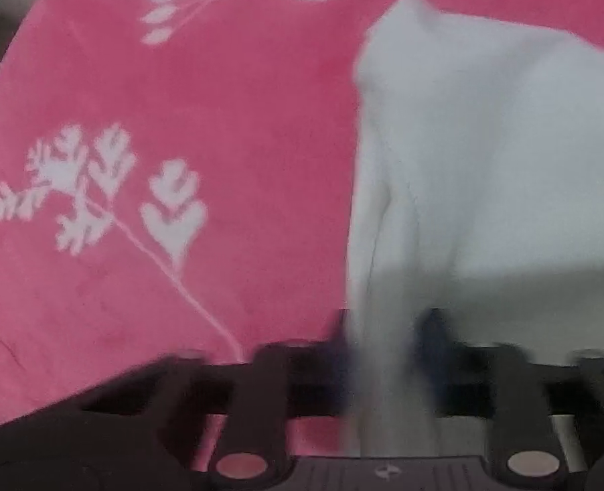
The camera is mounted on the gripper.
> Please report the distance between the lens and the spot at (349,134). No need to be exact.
18 centimeters
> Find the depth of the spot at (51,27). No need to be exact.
30 centimeters
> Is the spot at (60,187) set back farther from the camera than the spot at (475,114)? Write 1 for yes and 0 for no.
1
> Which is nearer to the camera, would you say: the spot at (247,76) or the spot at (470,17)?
the spot at (470,17)
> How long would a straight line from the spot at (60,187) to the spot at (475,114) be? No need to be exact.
23 centimeters
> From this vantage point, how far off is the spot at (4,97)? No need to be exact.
31 centimeters
